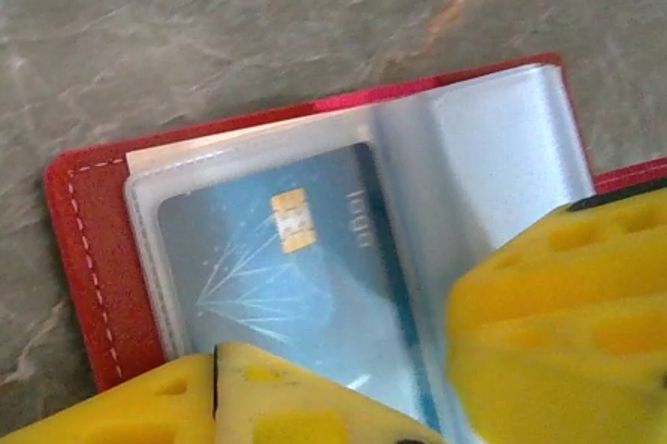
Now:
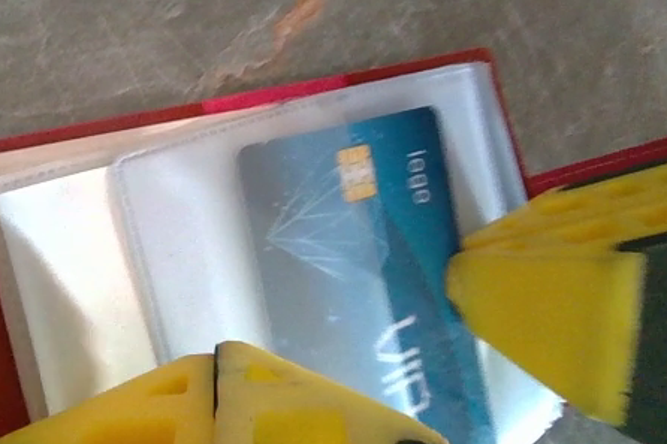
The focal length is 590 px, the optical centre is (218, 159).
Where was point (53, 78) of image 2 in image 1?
[269, 38]
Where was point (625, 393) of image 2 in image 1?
out of view
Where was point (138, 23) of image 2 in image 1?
[330, 4]
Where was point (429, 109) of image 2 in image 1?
moved
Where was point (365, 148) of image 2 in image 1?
moved
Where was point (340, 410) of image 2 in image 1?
on the gripper
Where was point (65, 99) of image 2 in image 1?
[277, 56]
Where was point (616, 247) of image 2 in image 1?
moved
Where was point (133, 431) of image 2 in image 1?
on the gripper
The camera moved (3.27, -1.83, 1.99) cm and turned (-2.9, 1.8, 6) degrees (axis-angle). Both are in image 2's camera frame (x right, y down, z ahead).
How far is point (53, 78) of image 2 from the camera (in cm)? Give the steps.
Match in image 1: (269, 38)
Lens distortion: small
Without the rotation = (269, 38) rotated by (2.9, -1.8, -6) degrees = (236, 3)
Parallax in x = 236 − 53 = 183 px
Pixels from centre = 236 − 218 = 18 px
Depth = (focal length × move right − pixels from centre × move ahead) / parallax = (590 × 3.27 − 18 × 1.99) / 183 = (1929.3 − 35.82) / 183 = 1893.48 / 183 = 10.3 cm
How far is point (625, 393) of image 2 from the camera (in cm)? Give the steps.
Match in image 1: out of view, so can't triangulate
Estimated depth ≈ 10.7 cm
